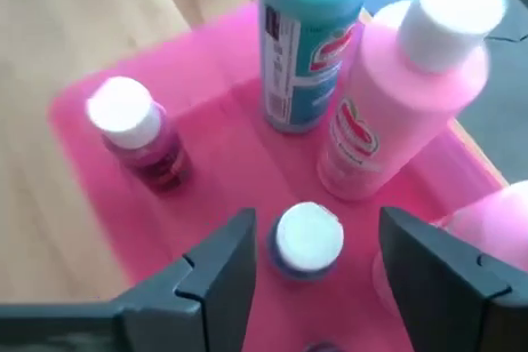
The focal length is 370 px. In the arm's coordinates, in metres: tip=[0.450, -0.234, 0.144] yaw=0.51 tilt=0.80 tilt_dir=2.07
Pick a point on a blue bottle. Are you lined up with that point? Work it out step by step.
Blue bottle: pixel (306, 240)
Where the gripper would land if lowered vertically: (315, 246)
Error right in the picture ≈ -0.003 m
Error up in the picture ≈ 0.003 m
Picture right, in the arm's axes = (cos(yaw), sin(yaw)) = (cos(0.51), sin(0.51)) = (0.873, 0.488)
Picture up, in the arm's axes = (-sin(yaw), cos(yaw)) = (-0.488, 0.873)
Move = error right × picture right + error up × picture up = -0.003 × (0.873, 0.488) + 0.003 × (-0.488, 0.873) = (-0.004, 0.001) m
New position = tip + move = (0.450, -0.234) + (-0.004, 0.001) = (0.446, -0.233) m
Length of the move = √((-0.004)² + 0.001²) = 0.004 m
Lined up (within 0.02 m)? 0.004 < 0.02, so yes
